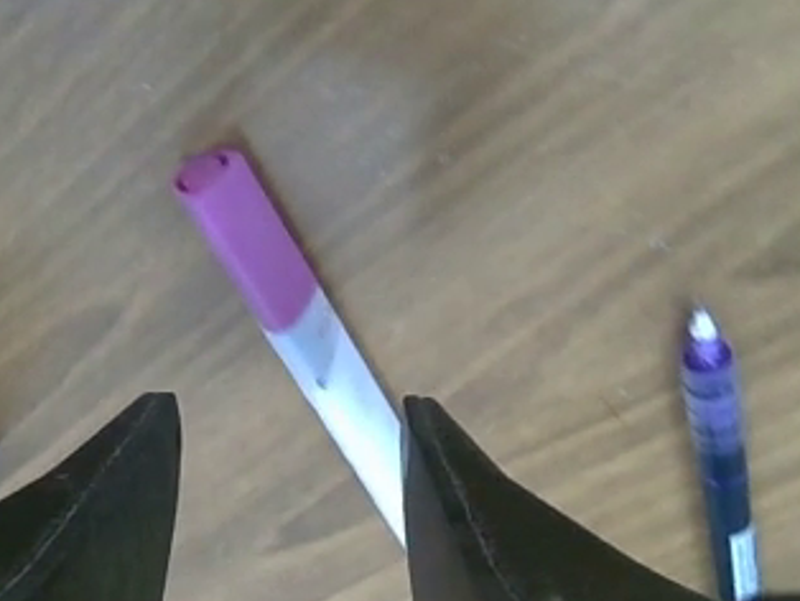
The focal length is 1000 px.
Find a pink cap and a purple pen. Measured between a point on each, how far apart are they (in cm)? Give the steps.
Pink cap: at (248, 243), depth ≈ 15.8 cm
Purple pen: at (717, 457), depth ≈ 18.8 cm
Offset in the image plane ≈ 9.5 cm
Depth offset = 18.8 − 15.8 = 3.0 cm
Total distance = √(offset in the image plane² + depth offset²) = √(9.5² + 3.0²) = 10.0 cm
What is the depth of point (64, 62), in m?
0.148
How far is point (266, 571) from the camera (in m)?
0.239
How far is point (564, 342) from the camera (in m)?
0.182
